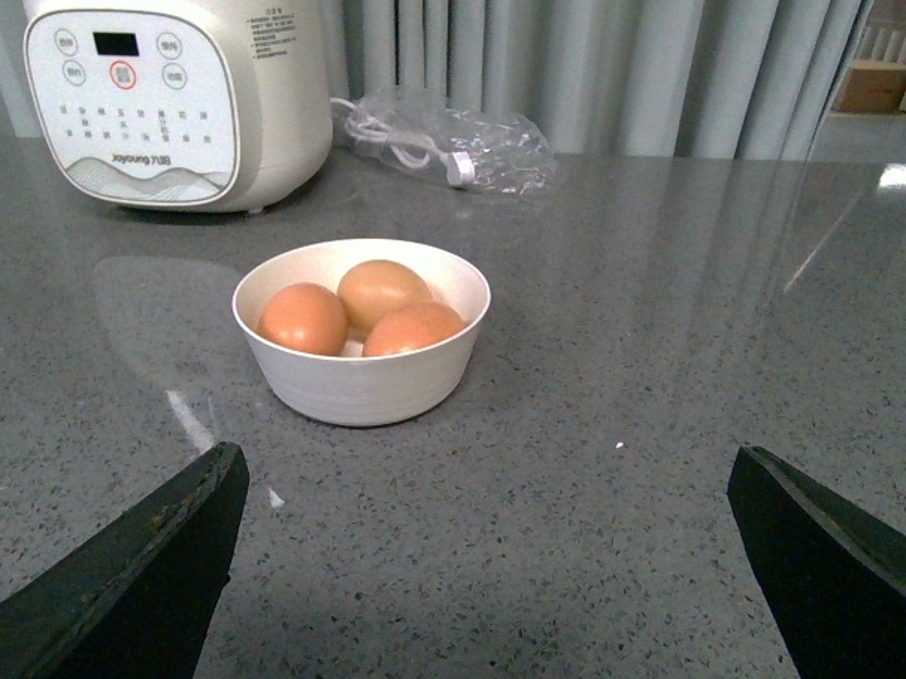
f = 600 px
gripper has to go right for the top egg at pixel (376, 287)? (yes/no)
No
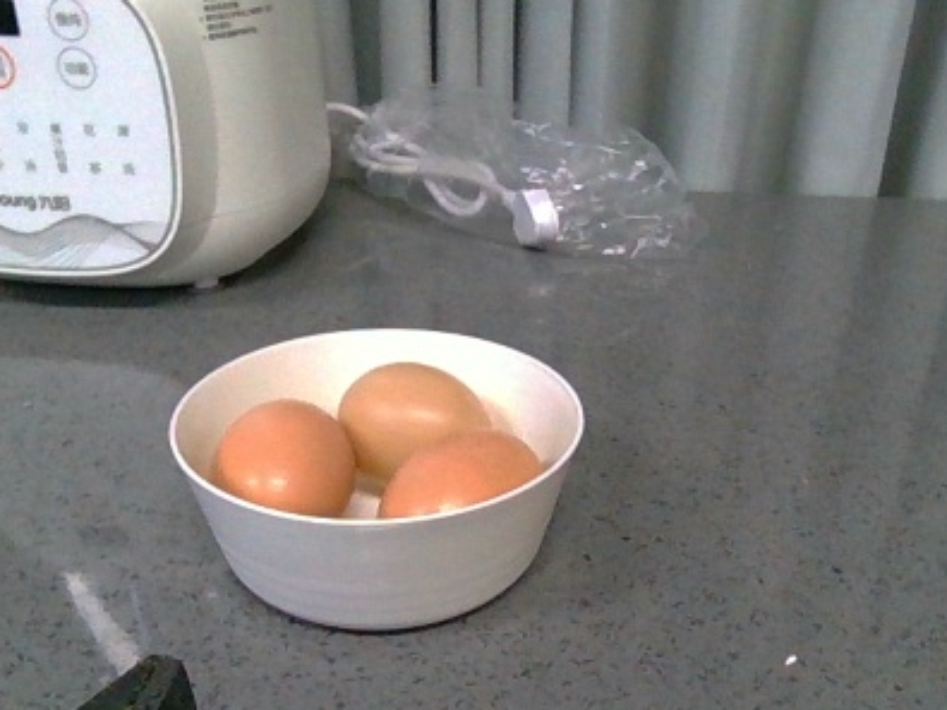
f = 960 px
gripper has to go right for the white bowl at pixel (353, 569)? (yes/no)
No
